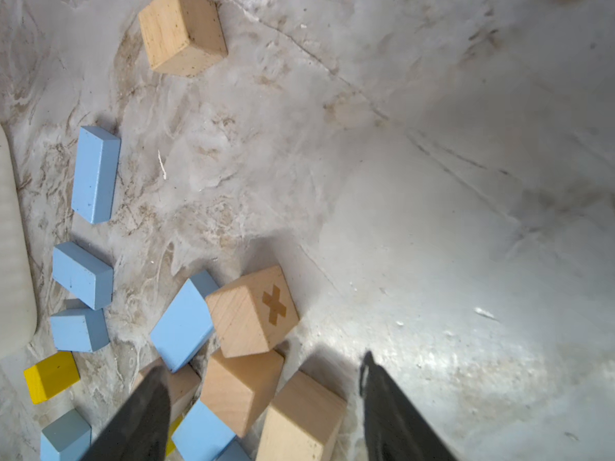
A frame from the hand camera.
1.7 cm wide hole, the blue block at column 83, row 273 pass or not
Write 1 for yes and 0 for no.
0
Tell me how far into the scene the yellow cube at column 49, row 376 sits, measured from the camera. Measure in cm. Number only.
29.8
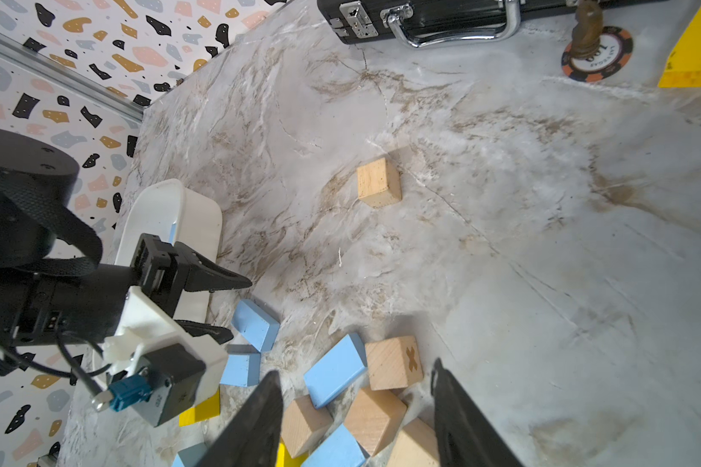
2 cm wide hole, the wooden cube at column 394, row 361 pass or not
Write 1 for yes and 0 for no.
0
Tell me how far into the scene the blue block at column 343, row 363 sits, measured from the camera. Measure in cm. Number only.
24.0
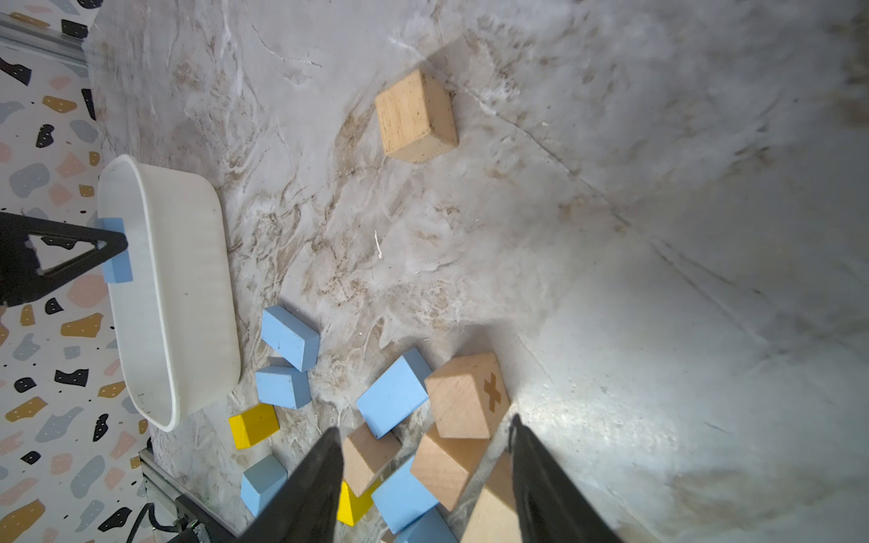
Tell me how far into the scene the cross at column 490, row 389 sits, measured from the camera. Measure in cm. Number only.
15.4
